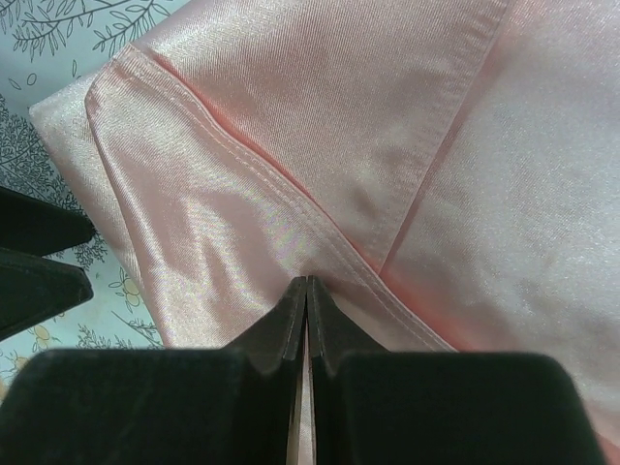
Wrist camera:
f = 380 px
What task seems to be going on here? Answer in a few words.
Handling or folding a cloth
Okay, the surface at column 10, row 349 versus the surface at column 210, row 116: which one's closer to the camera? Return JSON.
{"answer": "surface at column 210, row 116"}
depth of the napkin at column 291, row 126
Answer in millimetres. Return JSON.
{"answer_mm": 131}
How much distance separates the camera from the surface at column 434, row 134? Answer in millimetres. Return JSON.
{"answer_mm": 120}
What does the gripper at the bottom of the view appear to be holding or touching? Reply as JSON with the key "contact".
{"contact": "shiny pink fabric"}
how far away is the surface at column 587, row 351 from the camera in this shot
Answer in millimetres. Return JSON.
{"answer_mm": 126}
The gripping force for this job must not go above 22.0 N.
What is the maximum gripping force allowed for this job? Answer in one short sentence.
The maximum gripping force allowed is 22.0 N.
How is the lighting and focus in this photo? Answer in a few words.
Soft light, mostly sharp focus
